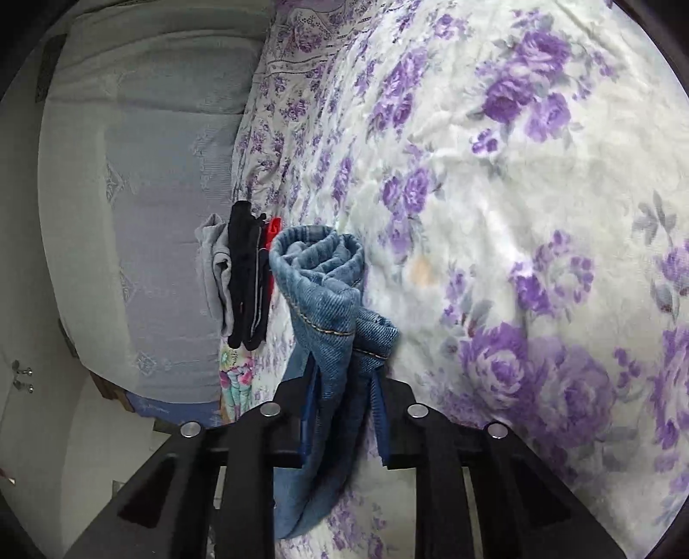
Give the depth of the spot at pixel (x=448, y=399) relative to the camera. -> Close to 3.0 in.
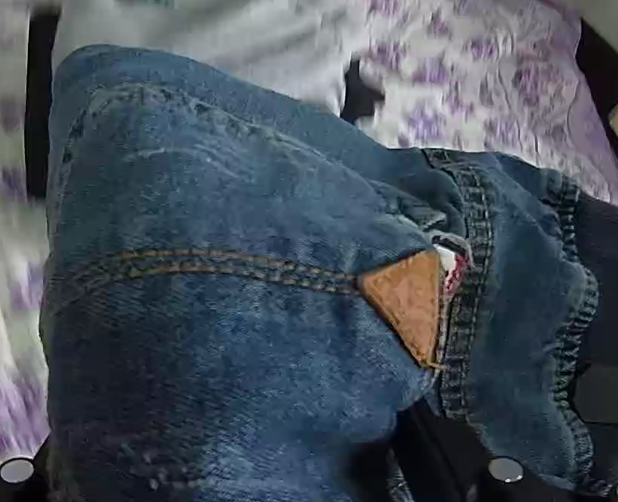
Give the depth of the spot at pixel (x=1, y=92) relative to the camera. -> Close to 14.7 in.
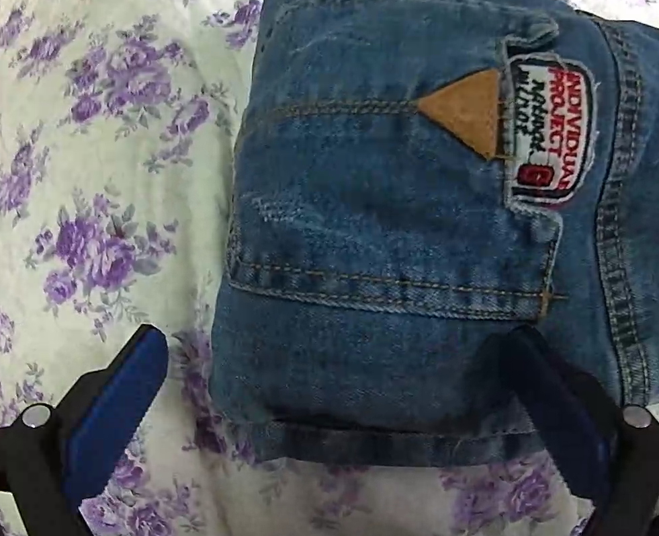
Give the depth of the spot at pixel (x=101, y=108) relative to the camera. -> Close to 6.7 in.
